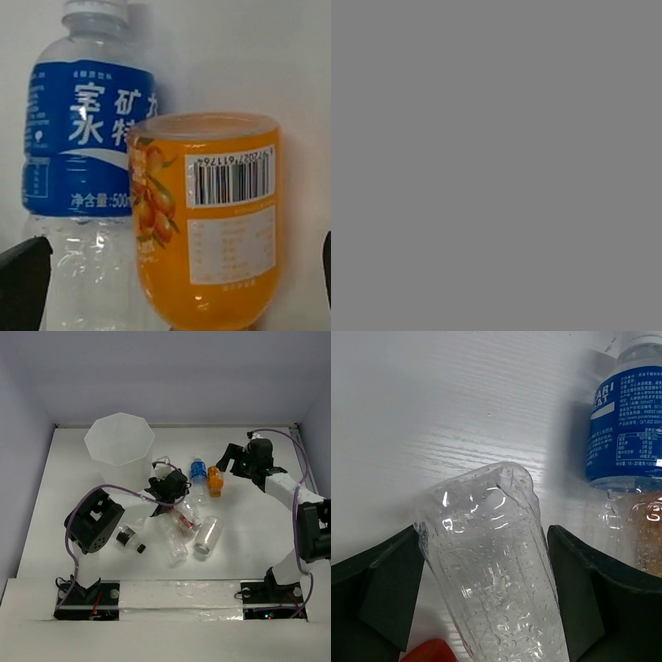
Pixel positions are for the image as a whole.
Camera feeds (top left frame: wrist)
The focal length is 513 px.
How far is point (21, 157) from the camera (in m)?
0.31
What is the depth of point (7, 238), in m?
0.32
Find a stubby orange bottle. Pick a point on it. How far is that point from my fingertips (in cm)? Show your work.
Where the fingertips would meet: pixel (186, 247), depth ≈ 14.9 cm
Stubby orange bottle: pixel (208, 229), depth ≈ 18.7 cm
Ahead = object depth − fingertip depth = 18.7 − 14.9 = 3.8 cm
Right of the fingertips ≈ 0.7 cm
Down from the fingertips ≈ -0.1 cm
Total distance = √(ahead² + right² + down²) = √(3.8² + 0.7² + (-0.1)²) = 3.9 cm
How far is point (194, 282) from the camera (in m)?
0.19
